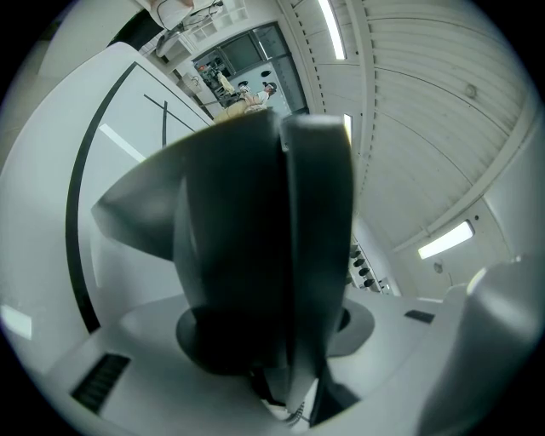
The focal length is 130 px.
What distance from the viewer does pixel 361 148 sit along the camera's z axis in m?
2.223

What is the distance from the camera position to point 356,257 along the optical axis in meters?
2.598

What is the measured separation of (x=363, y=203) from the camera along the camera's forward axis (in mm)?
3583

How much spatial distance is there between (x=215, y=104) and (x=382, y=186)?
4221 millimetres

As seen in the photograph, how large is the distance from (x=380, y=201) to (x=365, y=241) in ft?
7.247

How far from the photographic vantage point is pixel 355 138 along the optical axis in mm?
2499

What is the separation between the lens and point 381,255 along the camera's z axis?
3662mm

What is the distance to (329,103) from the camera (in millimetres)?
2587

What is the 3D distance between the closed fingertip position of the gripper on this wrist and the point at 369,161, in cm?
352.2

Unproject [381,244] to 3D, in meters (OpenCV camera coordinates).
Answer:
(3.397, 0.885, 3.297)

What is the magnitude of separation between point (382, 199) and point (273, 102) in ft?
12.432

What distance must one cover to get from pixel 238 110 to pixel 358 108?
236.5 cm

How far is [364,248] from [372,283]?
2342 mm

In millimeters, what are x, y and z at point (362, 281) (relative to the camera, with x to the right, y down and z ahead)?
(1996, 1449, 2356)

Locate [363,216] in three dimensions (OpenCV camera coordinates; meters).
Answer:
(3.098, -0.001, 3.890)

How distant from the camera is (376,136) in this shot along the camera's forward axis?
1.836 m

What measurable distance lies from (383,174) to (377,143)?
2.250ft

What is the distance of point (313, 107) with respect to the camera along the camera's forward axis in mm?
2930

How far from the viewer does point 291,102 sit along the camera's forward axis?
291.4 centimetres
